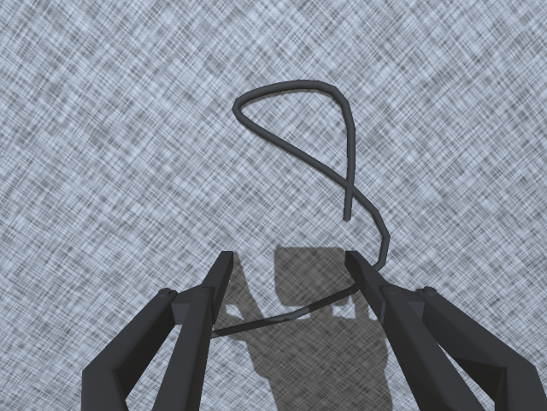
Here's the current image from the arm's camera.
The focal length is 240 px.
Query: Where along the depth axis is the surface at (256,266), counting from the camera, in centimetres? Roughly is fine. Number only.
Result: 15
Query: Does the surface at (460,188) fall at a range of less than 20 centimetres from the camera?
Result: Yes.
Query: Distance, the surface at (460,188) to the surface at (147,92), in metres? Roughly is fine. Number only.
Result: 0.19
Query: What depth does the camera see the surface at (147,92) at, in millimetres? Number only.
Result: 130
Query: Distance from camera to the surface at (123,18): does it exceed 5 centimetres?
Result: Yes.
